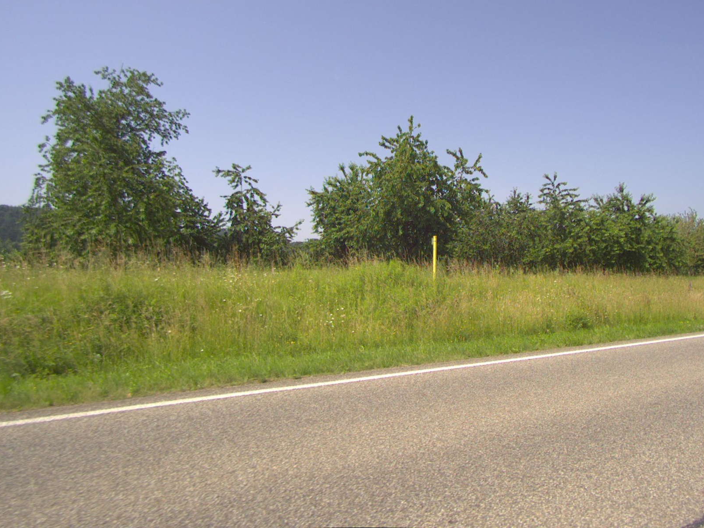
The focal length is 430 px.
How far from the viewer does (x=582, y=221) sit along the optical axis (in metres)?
28.1

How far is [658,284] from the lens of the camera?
617 inches

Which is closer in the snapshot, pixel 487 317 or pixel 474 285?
pixel 487 317

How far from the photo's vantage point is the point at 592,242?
2800 cm

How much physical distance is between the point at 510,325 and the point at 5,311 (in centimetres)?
1012

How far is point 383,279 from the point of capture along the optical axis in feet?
38.0

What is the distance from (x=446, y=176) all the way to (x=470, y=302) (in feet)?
44.2

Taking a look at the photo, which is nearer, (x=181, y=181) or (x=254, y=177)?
(x=254, y=177)

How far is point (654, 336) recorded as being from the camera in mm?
9432

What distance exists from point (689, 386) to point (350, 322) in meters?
5.76

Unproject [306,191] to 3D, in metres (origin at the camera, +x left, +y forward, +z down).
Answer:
(2.98, 28.72, -4.59)

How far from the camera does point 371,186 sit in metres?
25.0

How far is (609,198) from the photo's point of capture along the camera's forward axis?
3303 centimetres

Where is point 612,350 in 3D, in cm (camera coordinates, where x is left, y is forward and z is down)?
(-478, 778, 154)

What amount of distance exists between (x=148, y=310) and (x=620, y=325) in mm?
11450

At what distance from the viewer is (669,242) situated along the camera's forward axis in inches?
1573

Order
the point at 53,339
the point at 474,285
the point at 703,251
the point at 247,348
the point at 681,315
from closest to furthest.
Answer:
the point at 53,339
the point at 247,348
the point at 474,285
the point at 681,315
the point at 703,251

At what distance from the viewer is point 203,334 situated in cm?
796

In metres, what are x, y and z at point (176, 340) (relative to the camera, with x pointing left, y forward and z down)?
(3.02, 7.57, 1.27)

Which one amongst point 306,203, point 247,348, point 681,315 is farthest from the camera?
point 306,203

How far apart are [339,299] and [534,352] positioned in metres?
4.56

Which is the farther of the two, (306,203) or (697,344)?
(306,203)

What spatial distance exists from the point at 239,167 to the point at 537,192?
65.7 ft
